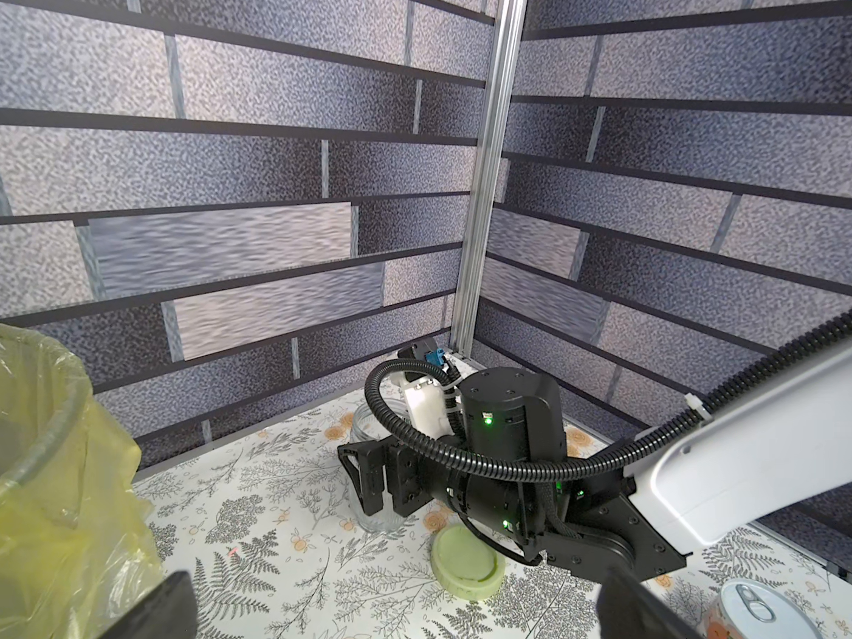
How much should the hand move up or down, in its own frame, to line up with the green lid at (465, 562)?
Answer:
Down by 305 millimetres
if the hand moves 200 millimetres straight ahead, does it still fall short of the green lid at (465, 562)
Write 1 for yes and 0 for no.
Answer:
1
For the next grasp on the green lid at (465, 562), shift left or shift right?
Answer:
Right
